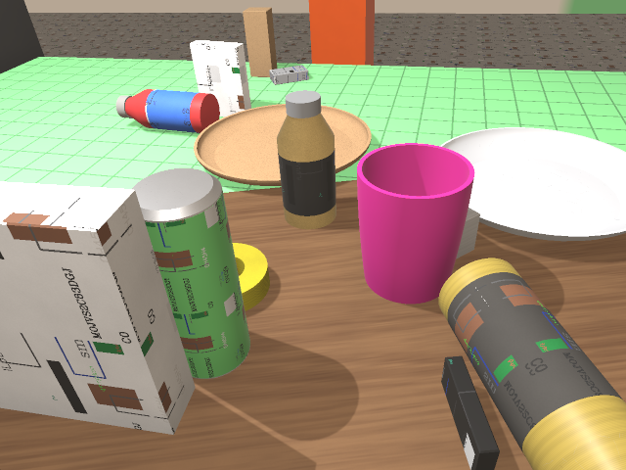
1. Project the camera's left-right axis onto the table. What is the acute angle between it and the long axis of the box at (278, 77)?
18 deg
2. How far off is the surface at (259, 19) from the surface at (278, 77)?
9.3 cm
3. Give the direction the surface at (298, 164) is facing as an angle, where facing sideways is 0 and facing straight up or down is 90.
0 deg
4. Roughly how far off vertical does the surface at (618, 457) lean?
65 deg
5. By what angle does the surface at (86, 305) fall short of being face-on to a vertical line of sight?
90 deg
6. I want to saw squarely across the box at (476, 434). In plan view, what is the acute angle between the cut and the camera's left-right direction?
2 deg
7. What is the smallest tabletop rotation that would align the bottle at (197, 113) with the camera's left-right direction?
18 deg
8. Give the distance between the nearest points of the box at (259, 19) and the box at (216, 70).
14.8 cm
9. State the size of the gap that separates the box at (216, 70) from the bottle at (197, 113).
2.3 cm
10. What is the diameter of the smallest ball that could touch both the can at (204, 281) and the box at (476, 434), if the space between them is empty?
13.0 cm
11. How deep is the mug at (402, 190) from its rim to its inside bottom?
9.0 cm
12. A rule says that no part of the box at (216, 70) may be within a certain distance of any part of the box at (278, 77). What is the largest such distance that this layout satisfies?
12.1 cm
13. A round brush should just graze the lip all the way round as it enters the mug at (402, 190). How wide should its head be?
7.4 cm
